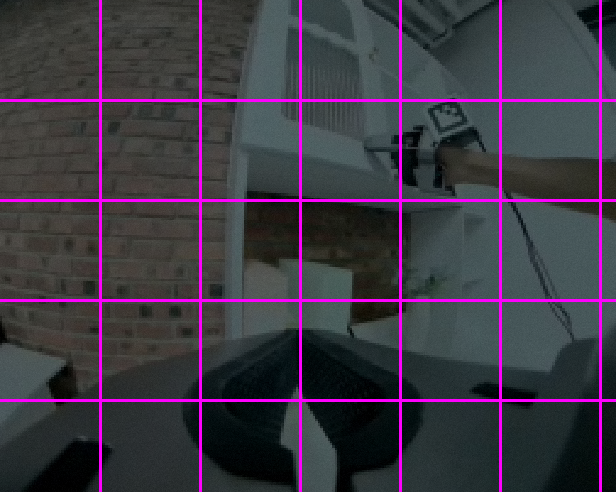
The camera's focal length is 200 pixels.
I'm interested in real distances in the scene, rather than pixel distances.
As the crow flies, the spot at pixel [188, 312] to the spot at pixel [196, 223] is 25.8 centimeters.
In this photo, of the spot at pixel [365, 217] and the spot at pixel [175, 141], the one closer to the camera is the spot at pixel [175, 141].
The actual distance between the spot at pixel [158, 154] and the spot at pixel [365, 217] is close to 74.0 centimeters.
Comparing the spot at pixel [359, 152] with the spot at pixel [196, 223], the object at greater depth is the spot at pixel [196, 223].
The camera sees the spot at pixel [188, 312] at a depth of 50.1 centimeters.
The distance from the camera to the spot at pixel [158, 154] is 43.8 centimeters.
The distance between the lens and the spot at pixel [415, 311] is 62.2 centimeters.
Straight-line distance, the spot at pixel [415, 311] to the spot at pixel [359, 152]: 55.6 centimeters.
